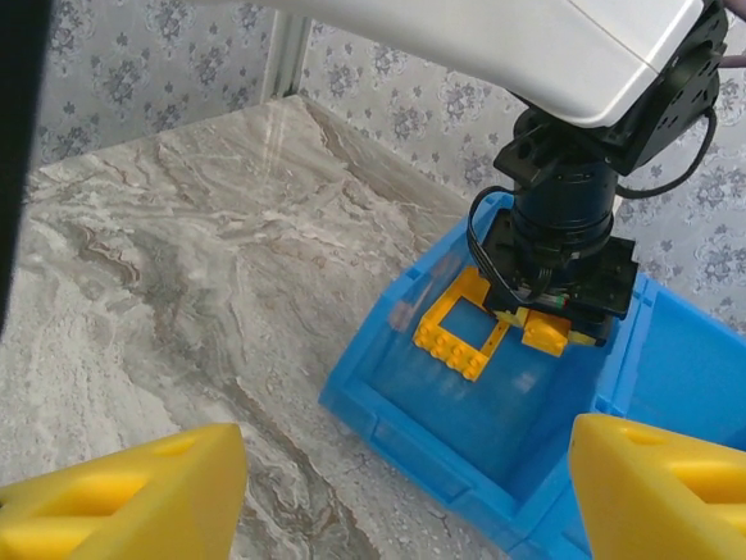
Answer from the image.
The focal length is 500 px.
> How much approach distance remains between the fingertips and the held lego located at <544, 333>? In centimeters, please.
about 22.8 centimetres
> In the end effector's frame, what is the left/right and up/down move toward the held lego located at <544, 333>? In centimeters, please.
right by 10.1 centimetres / down by 13.2 centimetres
